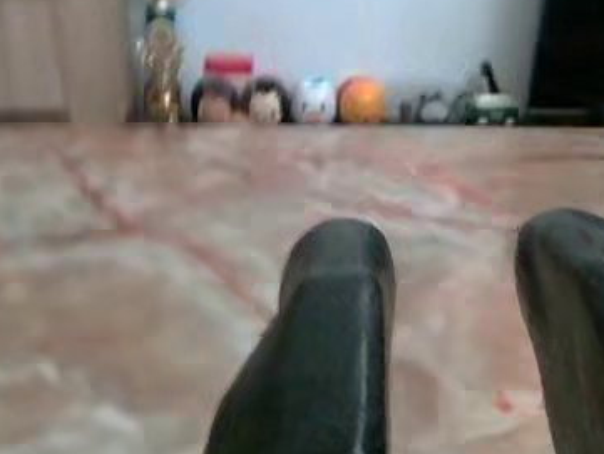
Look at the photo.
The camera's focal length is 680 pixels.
(1) Not the pixel distance, the real one: how far is the spot at pixel (462, 195) from the spot at pixel (439, 247)?
[A] 0.29 m
[B] 0.13 m
Solution: [B] 0.13 m
(2) Not the pixel distance, the real one: how far is the spot at pixel (64, 158) from the spot at pixel (87, 42)?
[A] 0.20 m
[B] 0.12 m
[C] 0.34 m
Solution: [C] 0.34 m
(3) Not the pixel distance, the real one: how far is the spot at pixel (52, 163) from the spot at pixel (497, 409)?
[A] 0.30 m
[B] 0.94 m
[C] 0.17 m
[D] 0.53 m
Solution: [D] 0.53 m
(4) Give me the depth of the spot at pixel (462, 195).
[A] 1.30 m
[B] 0.62 m
[C] 0.29 m
[D] 0.14 m
Solution: [B] 0.62 m
(5) Work out how far the spot at pixel (87, 42) is from the camera's viewpoint.
[A] 1.52 m
[B] 2.35 m
[C] 3.62 m
[D] 0.99 m
Solution: [D] 0.99 m
(6) Range to the spot at pixel (52, 163)?
[A] 0.70 m
[B] 0.50 m
Solution: [A] 0.70 m
(7) what is distance of the spot at pixel (64, 158) to the camera
[A] 0.36 m
[B] 0.71 m
Solution: [B] 0.71 m
(8) Say the depth of the spot at pixel (439, 247).
[A] 0.50 m
[B] 0.79 m
Solution: [A] 0.50 m
